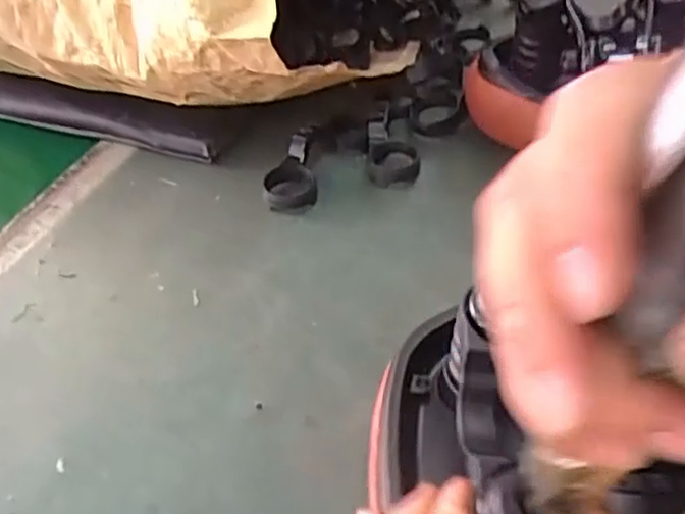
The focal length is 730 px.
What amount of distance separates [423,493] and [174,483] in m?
0.155

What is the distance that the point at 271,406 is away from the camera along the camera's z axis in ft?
1.366

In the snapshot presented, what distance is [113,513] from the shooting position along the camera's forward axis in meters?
0.375

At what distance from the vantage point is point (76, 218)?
54.6cm

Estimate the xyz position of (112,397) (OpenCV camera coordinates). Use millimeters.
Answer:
(-135, 82, 427)

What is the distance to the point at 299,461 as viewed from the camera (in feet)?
1.282

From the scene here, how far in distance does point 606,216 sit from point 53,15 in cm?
47.8

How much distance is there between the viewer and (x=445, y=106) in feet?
1.995

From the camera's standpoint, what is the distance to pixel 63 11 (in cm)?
50.7

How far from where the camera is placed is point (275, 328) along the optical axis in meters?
0.455

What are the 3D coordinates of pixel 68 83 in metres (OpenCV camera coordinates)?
(-0.219, -0.139, 0.584)

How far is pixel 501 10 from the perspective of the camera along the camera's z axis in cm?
75.1

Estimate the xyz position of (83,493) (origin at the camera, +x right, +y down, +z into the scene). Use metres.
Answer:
(-0.136, 0.124, 0.383)

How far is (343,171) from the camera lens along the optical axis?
0.570 meters

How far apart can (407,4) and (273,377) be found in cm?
40.0

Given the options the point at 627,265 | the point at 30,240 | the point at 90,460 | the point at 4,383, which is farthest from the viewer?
the point at 30,240

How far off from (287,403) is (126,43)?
0.268 meters

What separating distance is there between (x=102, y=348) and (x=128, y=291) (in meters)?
0.050

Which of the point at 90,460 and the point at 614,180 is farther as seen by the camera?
the point at 90,460

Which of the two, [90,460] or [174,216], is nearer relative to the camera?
[90,460]

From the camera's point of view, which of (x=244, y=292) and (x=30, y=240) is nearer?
(x=244, y=292)

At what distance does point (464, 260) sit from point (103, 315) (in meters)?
0.247

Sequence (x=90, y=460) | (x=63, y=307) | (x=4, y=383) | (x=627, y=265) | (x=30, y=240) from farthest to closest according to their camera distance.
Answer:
(x=30, y=240) → (x=63, y=307) → (x=4, y=383) → (x=90, y=460) → (x=627, y=265)
